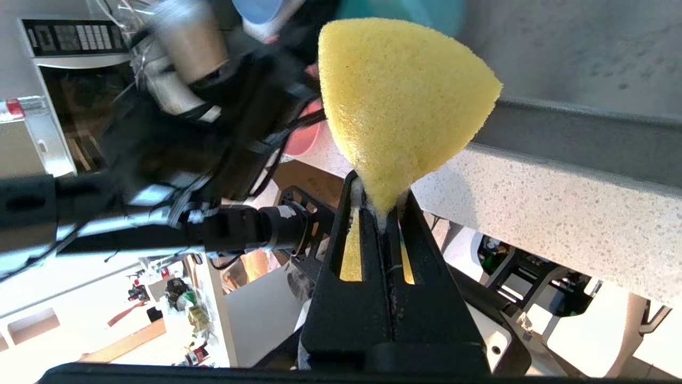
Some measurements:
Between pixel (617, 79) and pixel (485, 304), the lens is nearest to pixel (617, 79).
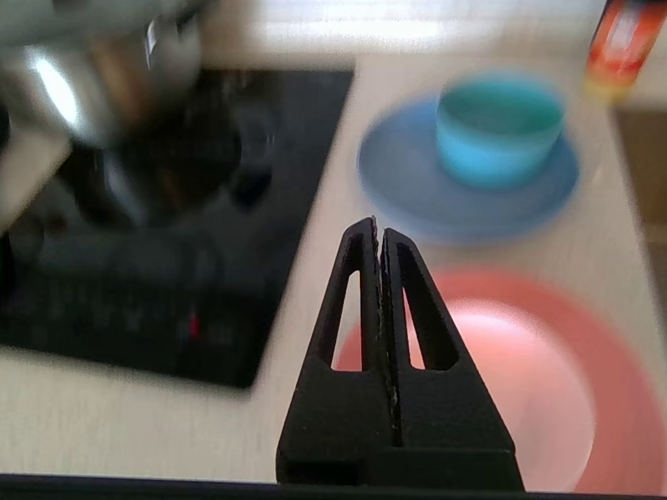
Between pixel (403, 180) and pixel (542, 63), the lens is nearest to pixel (403, 180).
